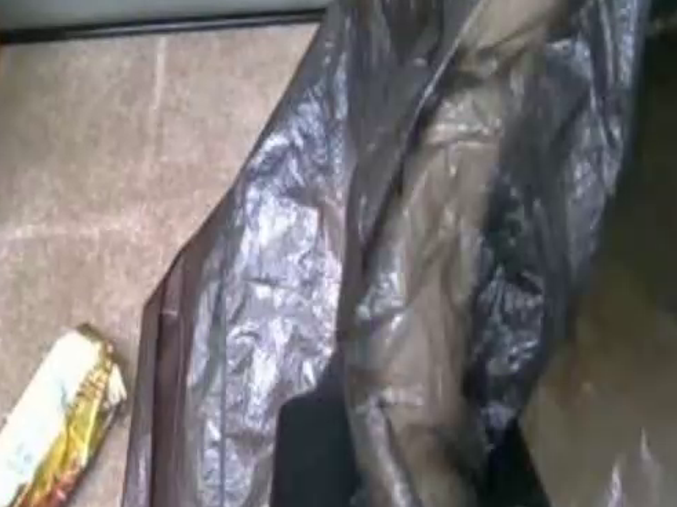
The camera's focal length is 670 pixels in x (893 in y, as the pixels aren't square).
(1) Ranking pixel 31,372 and pixel 109,84 by distance from the camera, which comes out farther?
Solution: It's pixel 109,84.
(2) Ranking pixel 36,498 and pixel 65,305 by distance from the camera, which comes out farther?
Solution: It's pixel 65,305.
(3) Ranking pixel 265,15 and pixel 14,466 by distance from the camera, which comes out farther?
Solution: It's pixel 265,15.
(4) How much distance lies between pixel 36,498 and pixel 44,39, point to point? Use centimetres.
Solution: It's about 52.1 cm.
(5) How far does the camera sit from pixel 44,39? Use centimetres.
Solution: About 85.1 cm.
(6) Please determine how far apart pixel 109,84 and pixel 65,305 are. Use centimetres.
Solution: 26.3 cm or so.
(7) Using depth, how far is pixel 14,466 from pixel 265,15? Use centimetres.
Solution: About 54.3 cm, straight-line.
